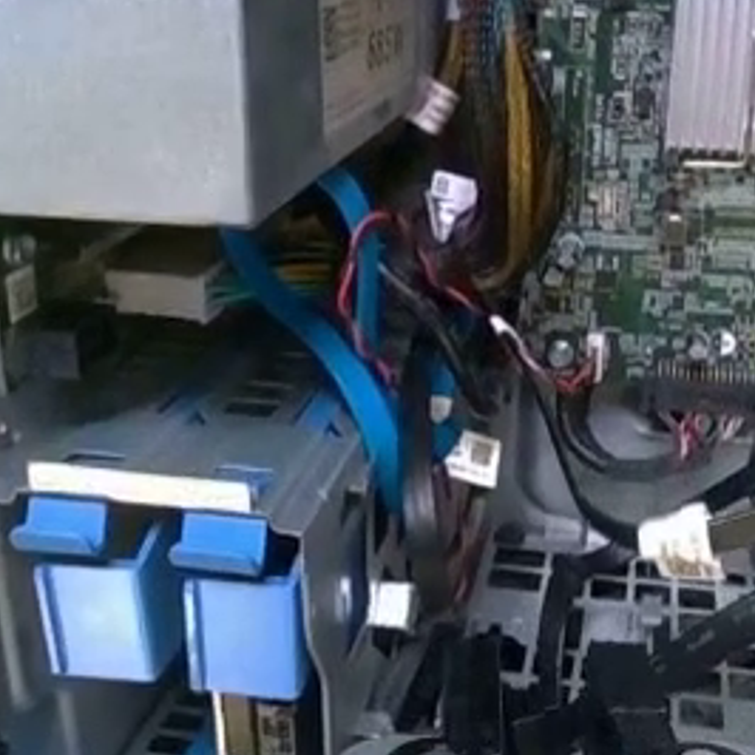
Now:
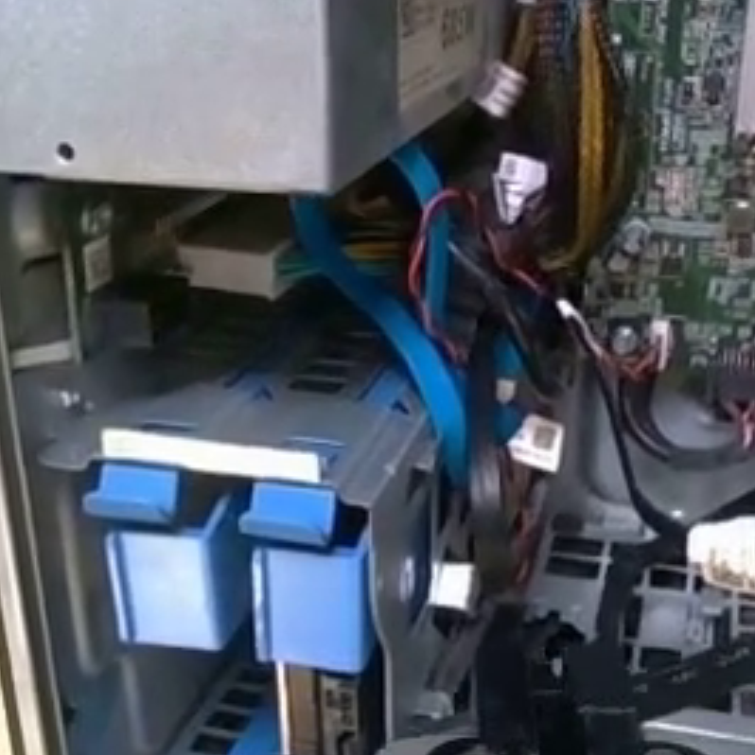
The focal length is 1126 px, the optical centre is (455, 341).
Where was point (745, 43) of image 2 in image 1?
[673, 59]
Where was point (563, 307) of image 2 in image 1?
[497, 324]
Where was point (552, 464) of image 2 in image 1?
[489, 479]
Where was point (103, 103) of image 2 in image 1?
[19, 136]
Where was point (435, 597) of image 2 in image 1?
[374, 617]
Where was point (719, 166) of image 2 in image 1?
[651, 179]
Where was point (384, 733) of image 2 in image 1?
out of view
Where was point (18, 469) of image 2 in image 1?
out of view
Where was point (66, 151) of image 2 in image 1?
out of view
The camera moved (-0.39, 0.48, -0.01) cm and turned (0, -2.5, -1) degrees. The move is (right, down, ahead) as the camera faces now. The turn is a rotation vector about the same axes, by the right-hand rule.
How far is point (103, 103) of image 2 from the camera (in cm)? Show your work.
Same point in image 1: (19, 136)
Lens distortion: small
With the camera's turn undone = (19, 136) rotated by (0, 2.5, 1) degrees = (78, 132)
Shift in y = 132 - 103 = 29 px
Pixels from centre = 132 - 341 = -209 px
Depth = (focal length * move down - pixels from centre * move ahead) / shift = (1126 * 0.48 - (-209) * (-0.01)) / 29 = (540.48 - 2.09) / 29 = 538.39 / 29 = 18.6 cm
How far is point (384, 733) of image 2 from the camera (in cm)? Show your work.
Same point in image 1: out of view, so can't triangulate
Depth ≈ 24.1 cm
